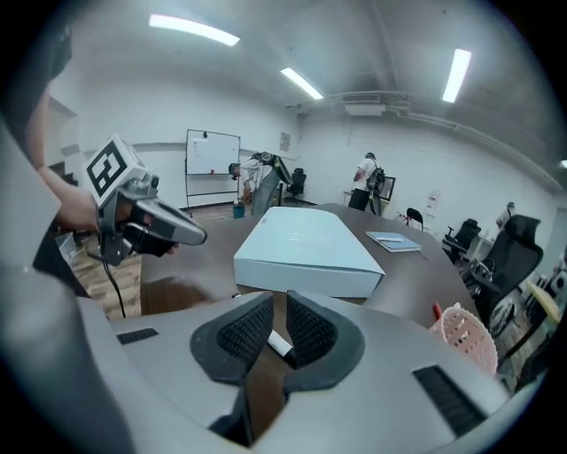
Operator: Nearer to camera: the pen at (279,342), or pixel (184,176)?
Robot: the pen at (279,342)
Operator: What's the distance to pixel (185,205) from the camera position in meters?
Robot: 2.61 metres
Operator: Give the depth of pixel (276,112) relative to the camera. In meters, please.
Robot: 3.28 metres
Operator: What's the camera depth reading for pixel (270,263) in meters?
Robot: 0.19 metres
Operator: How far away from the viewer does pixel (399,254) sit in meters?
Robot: 0.37 metres
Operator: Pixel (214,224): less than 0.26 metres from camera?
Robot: no
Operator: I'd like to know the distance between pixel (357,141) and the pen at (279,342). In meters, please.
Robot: 4.32 metres
